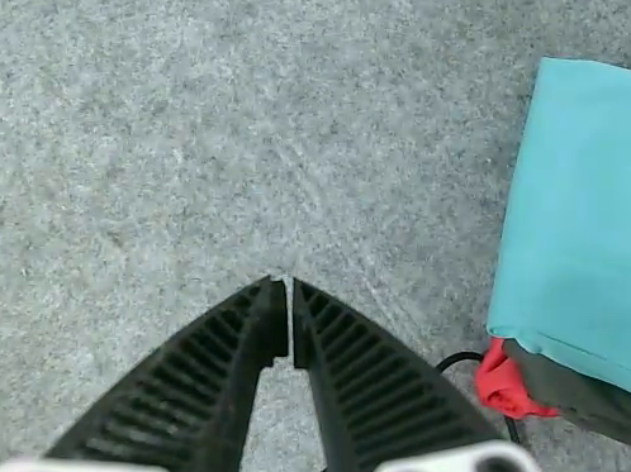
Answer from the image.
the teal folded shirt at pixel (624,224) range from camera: 234 mm
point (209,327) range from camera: 112 mm
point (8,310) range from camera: 325 mm
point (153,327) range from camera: 312 mm
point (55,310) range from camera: 320 mm
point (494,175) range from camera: 285 mm
